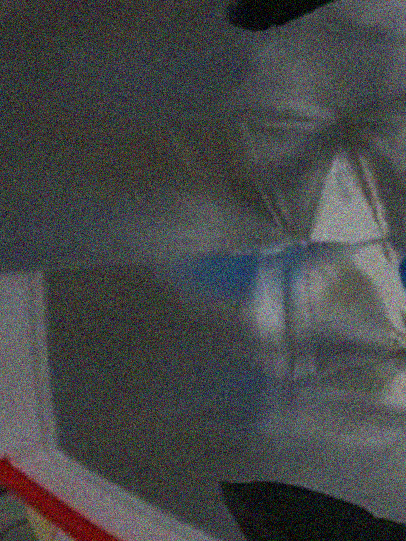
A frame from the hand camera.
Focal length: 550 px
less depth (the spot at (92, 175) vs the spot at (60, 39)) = spot at (60, 39)
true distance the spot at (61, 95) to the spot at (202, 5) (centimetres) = 8.2
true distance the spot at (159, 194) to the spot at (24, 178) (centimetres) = 6.2
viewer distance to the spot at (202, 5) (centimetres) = 25.7
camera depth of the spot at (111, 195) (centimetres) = 31.6
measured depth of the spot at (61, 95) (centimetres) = 30.9
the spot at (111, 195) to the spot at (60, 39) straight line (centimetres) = 8.4
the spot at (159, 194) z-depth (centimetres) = 33.0
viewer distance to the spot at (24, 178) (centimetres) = 29.8
